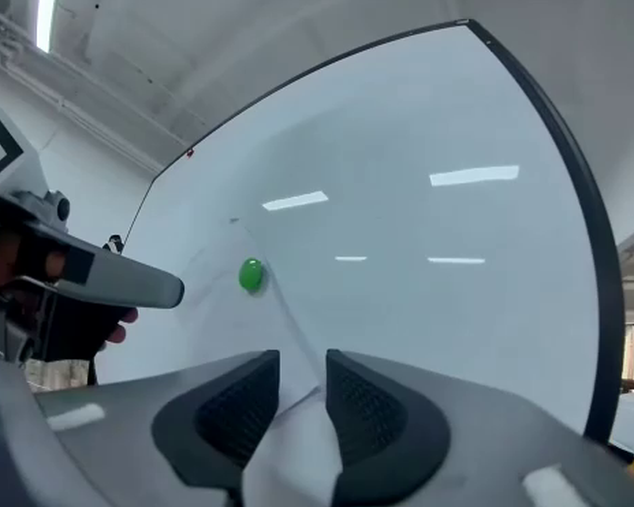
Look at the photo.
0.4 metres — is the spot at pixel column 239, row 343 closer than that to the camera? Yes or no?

yes

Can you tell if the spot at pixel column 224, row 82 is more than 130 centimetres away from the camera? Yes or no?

yes

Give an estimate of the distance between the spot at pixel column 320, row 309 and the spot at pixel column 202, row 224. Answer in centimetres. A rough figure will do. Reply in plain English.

From the spot at pixel column 320, row 309 to the spot at pixel column 202, row 224 it is 24 centimetres.

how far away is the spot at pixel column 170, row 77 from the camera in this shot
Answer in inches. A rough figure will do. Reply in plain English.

The distance from the camera to the spot at pixel column 170, row 77 is 69 inches.

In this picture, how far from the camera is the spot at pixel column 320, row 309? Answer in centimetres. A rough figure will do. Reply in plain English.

The spot at pixel column 320, row 309 has a depth from the camera of 14 centimetres.

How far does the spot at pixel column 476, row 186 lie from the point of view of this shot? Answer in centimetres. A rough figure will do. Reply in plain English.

The depth of the spot at pixel column 476, row 186 is 12 centimetres.

